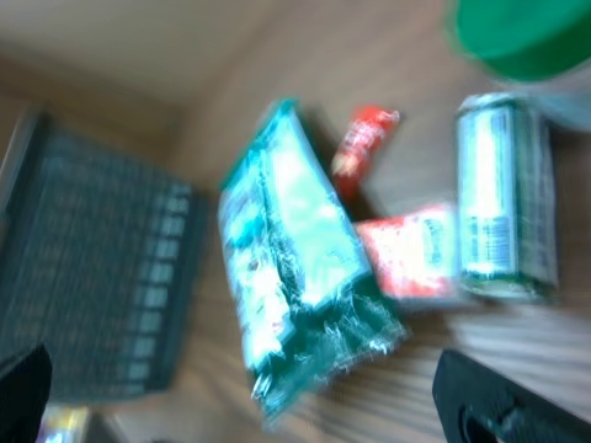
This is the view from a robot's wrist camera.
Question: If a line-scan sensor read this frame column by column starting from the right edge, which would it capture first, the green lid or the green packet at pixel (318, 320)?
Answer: the green lid

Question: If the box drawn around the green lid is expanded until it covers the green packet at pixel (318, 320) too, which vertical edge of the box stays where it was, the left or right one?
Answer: right

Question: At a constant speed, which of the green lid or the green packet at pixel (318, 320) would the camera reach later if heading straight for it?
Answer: the green packet

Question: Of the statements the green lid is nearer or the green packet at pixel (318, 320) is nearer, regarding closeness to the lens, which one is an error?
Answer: the green packet is nearer

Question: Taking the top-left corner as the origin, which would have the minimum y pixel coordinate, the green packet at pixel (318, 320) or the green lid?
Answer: the green lid

